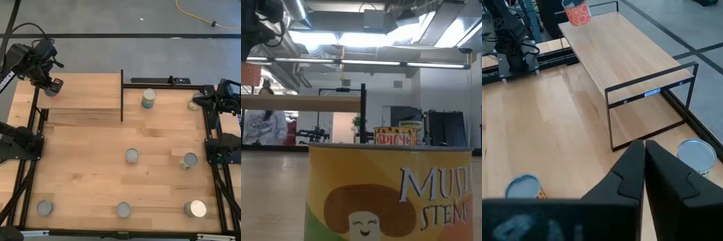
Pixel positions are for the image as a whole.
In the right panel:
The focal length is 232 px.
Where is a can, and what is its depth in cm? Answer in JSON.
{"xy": [696, 157], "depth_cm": 40.9}
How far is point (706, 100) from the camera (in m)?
1.909
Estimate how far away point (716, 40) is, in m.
2.637
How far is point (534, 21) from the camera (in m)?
2.243
